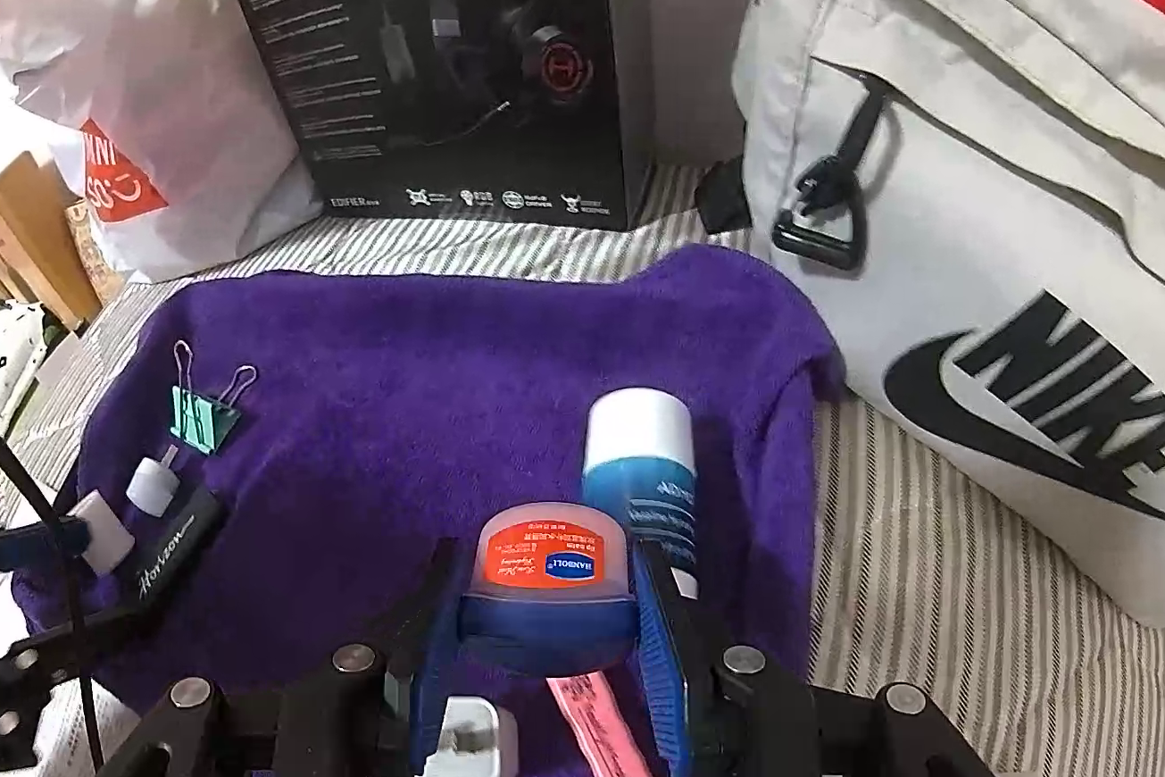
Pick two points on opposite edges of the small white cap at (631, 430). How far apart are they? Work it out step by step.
Real size: about 3.3 cm
Opposite edges: (587, 430), (691, 430)
Size in the image = 691 - 587 = 104 px
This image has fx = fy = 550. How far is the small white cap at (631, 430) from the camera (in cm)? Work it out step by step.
Distance = focal length * real size / size in the image = 550 * 3.3 / 104 = 17.5 cm
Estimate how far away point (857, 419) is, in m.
0.202
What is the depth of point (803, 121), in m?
0.151
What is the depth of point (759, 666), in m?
0.074
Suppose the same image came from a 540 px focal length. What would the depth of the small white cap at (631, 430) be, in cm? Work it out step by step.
Distance = focal length * real size / size in the image = 540 * 3.3 / 104 = 17.1 cm
